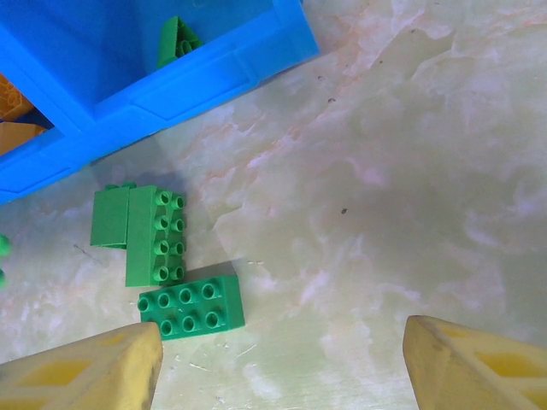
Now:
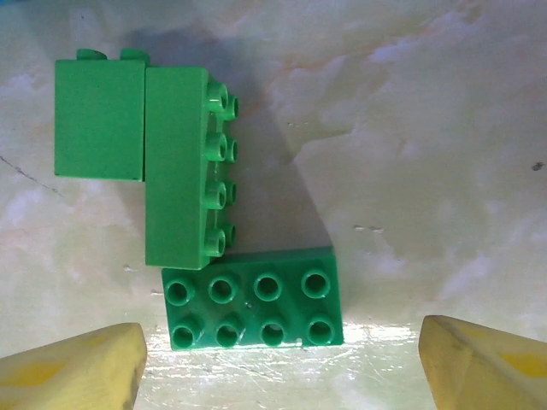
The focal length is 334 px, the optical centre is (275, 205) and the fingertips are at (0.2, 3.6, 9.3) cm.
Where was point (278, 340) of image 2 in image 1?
[191, 328]
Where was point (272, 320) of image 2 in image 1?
[188, 315]
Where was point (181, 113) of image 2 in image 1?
[142, 207]
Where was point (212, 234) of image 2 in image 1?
[157, 267]
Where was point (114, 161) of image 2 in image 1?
[113, 235]
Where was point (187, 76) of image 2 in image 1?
[146, 190]
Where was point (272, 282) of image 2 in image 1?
[188, 293]
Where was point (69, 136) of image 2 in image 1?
[97, 226]
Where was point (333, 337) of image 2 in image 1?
[219, 323]
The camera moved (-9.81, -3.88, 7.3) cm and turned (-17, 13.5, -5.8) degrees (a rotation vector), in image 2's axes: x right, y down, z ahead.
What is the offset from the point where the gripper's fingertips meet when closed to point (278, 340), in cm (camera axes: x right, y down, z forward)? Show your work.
Match in image 1: (191, 328)
Lens distortion: small
Without the rotation = (191, 328) rotated by (17, -13.5, 5.8) degrees = (100, 216)
Shift in x = 100 - 278 = -178 px
Pixels from centre = 100 - 275 = -175 px
Depth = (focal length * move right - pixels from centre * move ahead) / shift = (334 * (-9.81) - (-175) * 7.3) / (-178) = (-3276.54 - (-1277.5)) / (-178) = -1999.04 / (-178) = 11.2 cm
Right of the camera = (x - centre x) * depth / focal length = (278 - 275) * 11.2 / 334 = 0.1 cm
Down from the camera = (y - centre y) * depth / focal length = (340 - 205) * 11.2 / 334 = 4.5 cm
From the fingertips = (right, down, depth) - fingertips = (0.1, 4.5, 11.2) - (0.2, 3.6, 9.3) = (-0.1, 0.9, 1.9) cm
If I closed now, would that point be between the fingertips? maybe
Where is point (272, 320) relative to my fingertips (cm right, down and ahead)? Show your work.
Match in image 1: (188, 315)
Lens distortion: small
Without the rotation = (188, 315) rotated by (17, -13.5, 5.8) degrees = (97, 204)
Shift in x = 97 - 272 = -175 px
Pixels from centre = 97 - 275 = -178 px
Depth = (focal length * move right - pixels from centre * move ahead) / shift = (334 * (-9.81) - (-178) * 7.3) / (-175) = (-3276.54 - (-1299.4)) / (-175) = -1977.14 / (-175) = 11.3 cm
Right of the camera = (x - centre x) * depth / focal length = (272 - 275) * 11.3 / 334 = -0.1 cm
Down from the camera = (y - centre y) * depth / focal length = (320 - 205) * 11.3 / 334 = 3.9 cm
From the fingertips = (right, down, depth) - fingertips = (-0.1, 3.9, 11.3) - (0.2, 3.6, 9.3) = (-0.3, 0.3, 2.0) cm
If I closed now, would that point be between the fingertips? no
